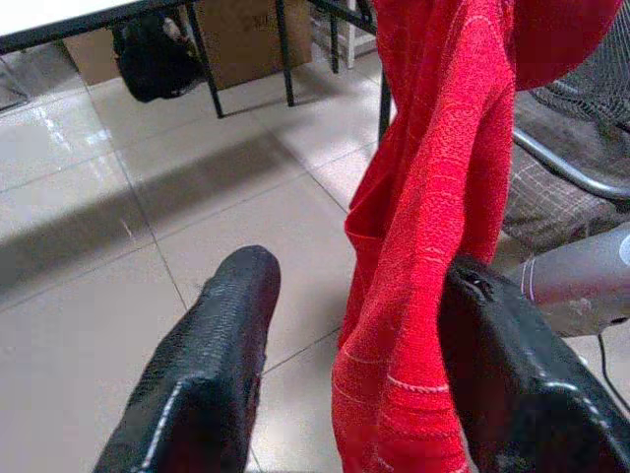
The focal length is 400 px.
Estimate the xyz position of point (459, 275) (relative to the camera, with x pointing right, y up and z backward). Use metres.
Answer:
(0.029, -0.008, -0.080)

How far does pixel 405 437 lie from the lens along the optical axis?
0.248 ft

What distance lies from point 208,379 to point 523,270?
500mm

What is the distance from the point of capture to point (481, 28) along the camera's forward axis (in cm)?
9.7

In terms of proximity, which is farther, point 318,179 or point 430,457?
point 318,179

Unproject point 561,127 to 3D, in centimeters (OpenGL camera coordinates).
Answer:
(51.9, 23.2, -82.6)

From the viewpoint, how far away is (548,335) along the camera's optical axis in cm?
6.6

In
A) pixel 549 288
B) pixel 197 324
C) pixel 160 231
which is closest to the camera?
pixel 197 324

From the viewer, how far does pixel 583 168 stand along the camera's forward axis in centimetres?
76.9

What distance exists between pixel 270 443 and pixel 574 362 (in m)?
0.92

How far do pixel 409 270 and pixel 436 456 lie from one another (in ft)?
0.12

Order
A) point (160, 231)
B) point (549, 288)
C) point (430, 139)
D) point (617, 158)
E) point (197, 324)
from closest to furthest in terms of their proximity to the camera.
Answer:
point (197, 324), point (430, 139), point (549, 288), point (617, 158), point (160, 231)

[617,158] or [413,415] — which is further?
[617,158]

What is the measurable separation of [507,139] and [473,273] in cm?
4.9

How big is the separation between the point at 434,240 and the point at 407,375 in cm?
2.6

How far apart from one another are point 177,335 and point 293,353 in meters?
0.95

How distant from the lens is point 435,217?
0.257 ft

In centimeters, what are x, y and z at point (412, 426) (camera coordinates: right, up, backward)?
(1.8, -3.5, -7.4)

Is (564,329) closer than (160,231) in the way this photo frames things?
Yes

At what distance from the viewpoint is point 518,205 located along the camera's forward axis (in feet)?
2.53

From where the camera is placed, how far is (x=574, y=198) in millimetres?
718

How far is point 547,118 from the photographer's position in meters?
0.84

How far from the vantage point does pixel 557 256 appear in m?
0.43
